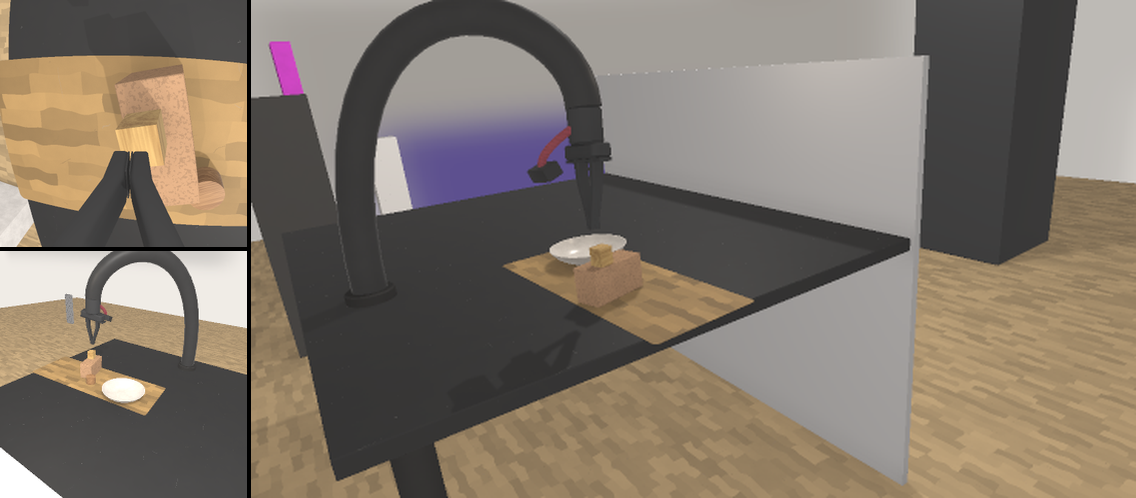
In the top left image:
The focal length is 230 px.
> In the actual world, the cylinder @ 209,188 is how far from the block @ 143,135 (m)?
0.129 metres.
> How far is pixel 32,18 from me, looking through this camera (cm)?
23.5 centimetres.
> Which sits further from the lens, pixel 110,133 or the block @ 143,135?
Pixel 110,133.
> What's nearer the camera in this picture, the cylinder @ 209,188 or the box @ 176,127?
The box.
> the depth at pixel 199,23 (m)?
0.198 metres.
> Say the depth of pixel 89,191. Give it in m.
0.300 metres.
